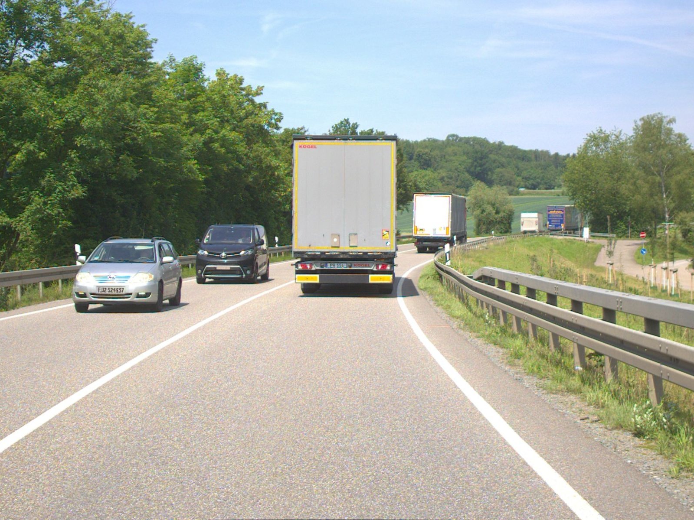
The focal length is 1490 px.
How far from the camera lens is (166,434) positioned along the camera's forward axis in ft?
37.5

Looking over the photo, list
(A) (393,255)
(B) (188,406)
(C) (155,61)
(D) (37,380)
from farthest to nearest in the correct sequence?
(C) (155,61), (A) (393,255), (D) (37,380), (B) (188,406)

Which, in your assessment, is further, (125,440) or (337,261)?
(337,261)

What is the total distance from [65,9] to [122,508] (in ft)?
152

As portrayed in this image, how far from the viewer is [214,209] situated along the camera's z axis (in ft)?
258

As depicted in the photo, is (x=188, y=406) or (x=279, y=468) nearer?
(x=279, y=468)

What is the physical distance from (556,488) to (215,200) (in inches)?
2623

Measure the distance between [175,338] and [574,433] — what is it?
11.2 m

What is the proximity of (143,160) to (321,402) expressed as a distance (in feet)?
133

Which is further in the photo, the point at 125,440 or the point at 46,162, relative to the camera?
the point at 46,162

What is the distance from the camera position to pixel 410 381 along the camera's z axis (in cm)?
1582

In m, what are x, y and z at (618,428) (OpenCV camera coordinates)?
(2.17, 1.35, 11.96)

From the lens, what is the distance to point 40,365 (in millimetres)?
17370

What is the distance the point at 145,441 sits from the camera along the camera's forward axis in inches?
436

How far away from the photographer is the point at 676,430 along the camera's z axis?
11.4 m

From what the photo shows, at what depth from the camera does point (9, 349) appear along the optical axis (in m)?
19.6

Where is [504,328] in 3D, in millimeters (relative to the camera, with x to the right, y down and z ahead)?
(2634, 1136, 24948)

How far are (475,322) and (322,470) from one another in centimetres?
1735

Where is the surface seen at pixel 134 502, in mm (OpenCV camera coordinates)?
(-1224, 1390, 8547)

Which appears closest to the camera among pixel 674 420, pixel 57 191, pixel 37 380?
pixel 674 420

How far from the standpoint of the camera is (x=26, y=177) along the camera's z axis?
5463 centimetres

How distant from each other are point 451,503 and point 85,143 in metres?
48.3

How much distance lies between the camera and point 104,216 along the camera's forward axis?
60094mm
